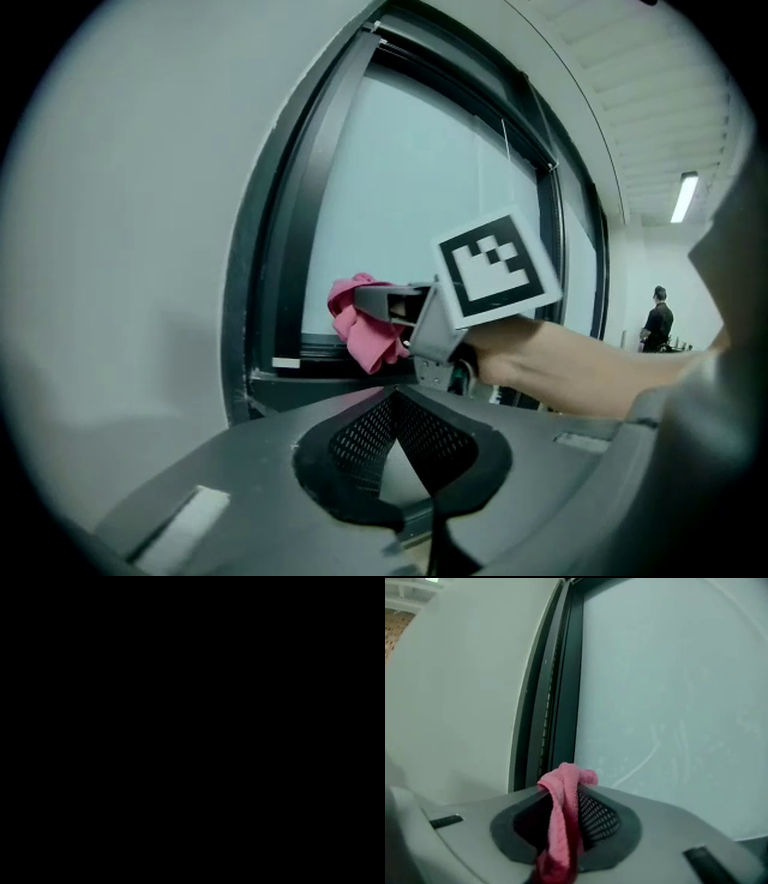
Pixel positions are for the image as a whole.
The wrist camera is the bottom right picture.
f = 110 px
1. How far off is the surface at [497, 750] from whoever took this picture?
It's 20.1 cm away.
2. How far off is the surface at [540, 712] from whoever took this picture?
It's 17.9 cm away.
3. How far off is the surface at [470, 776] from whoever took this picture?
It's 16.2 cm away.
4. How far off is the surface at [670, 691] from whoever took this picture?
It's 14.1 cm away.
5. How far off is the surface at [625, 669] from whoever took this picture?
It's 18.8 cm away.
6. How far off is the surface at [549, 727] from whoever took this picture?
It's 17.8 cm away.
